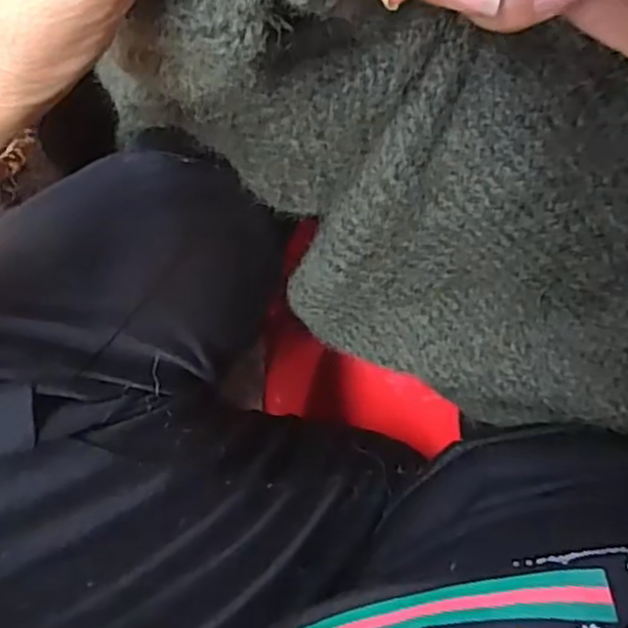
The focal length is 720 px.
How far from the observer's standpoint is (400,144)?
0.836 ft

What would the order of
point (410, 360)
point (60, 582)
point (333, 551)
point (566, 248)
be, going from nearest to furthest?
point (60, 582) → point (566, 248) → point (333, 551) → point (410, 360)

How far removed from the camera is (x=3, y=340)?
8.19 inches

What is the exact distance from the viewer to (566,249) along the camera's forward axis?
0.296 meters

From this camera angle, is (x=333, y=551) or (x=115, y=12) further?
(x=333, y=551)

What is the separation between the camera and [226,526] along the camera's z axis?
262 mm

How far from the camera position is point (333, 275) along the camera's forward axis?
30.9 cm

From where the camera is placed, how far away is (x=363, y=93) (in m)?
0.231

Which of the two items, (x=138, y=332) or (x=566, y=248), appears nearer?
(x=138, y=332)

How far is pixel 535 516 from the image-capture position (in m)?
0.315

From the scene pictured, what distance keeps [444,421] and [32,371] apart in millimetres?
344

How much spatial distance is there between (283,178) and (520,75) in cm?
9.4

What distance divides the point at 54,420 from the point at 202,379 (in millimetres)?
71

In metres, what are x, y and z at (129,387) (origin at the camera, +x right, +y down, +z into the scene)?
(-0.059, 0.023, 0.230)

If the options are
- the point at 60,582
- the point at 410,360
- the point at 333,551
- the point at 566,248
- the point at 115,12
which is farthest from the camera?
the point at 410,360

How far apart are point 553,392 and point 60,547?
0.223 metres

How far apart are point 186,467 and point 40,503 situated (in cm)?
5.6

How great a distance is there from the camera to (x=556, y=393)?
0.335m

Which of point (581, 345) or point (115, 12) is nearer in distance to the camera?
point (115, 12)

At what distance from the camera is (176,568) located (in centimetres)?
24.0

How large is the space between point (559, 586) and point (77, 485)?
0.498 feet

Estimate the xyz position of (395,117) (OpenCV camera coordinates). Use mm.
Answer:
(29, -70, 252)

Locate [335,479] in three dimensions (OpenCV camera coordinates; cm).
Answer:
(0.9, 7.4, 33.8)
